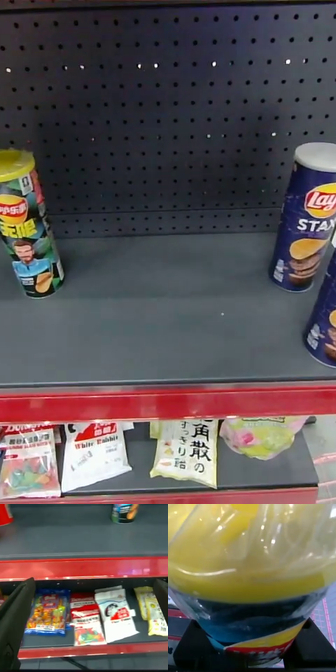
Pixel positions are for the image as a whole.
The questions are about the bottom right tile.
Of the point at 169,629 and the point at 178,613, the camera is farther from the point at 169,629.
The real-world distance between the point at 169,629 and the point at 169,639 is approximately 0.07 m.
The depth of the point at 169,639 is 0.98 m.
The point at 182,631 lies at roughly 0.99 m from the camera.
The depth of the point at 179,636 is 0.98 m.
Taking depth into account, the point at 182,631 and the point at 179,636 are 0.04 m apart.
